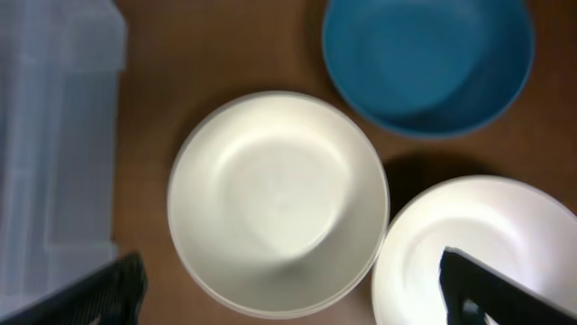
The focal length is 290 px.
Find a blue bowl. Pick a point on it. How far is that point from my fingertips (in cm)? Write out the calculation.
Where the fingertips would meet: pixel (285, 269), depth ~ 9.5 cm
Blue bowl: pixel (429, 58), depth ~ 33.9 cm
Ahead = object depth - fingertip depth = 33.9 - 9.5 = 24.4 cm
Right of the fingertips ~ 16.8 cm
Down from the fingertips ~ -15.5 cm
Straight-line distance = sqrt(ahead**2 + right**2 + down**2) = sqrt(24.4**2 + 16.8**2 + (-15.5)**2) = 33.4 cm
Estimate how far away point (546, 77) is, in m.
0.33
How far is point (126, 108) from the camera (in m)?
0.35
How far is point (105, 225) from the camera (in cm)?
32.1
